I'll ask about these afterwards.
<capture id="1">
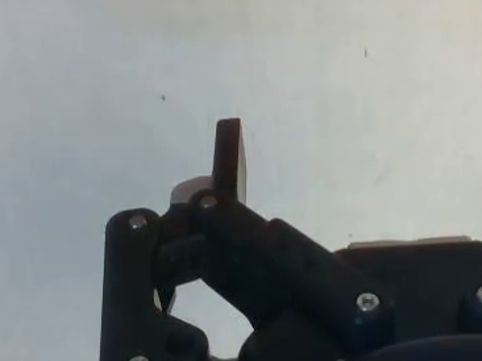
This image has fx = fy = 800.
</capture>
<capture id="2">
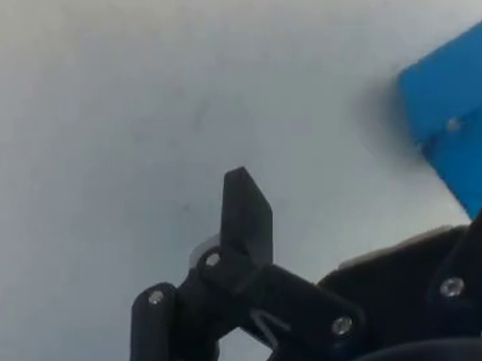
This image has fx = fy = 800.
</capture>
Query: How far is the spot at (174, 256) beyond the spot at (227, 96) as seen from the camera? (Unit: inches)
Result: roughly 2.1 inches
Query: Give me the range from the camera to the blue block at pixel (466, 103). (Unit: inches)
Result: roughly 11.1 inches
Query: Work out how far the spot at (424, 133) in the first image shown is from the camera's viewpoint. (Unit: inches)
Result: roughly 18.1 inches
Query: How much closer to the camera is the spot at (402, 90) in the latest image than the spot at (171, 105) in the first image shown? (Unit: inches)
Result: 5.5 inches
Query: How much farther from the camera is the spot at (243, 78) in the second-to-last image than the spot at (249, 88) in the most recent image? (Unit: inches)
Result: 4.5 inches
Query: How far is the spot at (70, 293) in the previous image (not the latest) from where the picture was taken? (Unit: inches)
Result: roughly 21.5 inches
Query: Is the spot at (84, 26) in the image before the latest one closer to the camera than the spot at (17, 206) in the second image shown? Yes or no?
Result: no
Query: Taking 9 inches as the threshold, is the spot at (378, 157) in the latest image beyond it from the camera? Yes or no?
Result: yes
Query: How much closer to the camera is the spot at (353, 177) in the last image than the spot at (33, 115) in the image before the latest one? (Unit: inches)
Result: 4.2 inches
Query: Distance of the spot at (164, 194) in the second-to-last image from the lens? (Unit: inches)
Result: roughly 19.4 inches
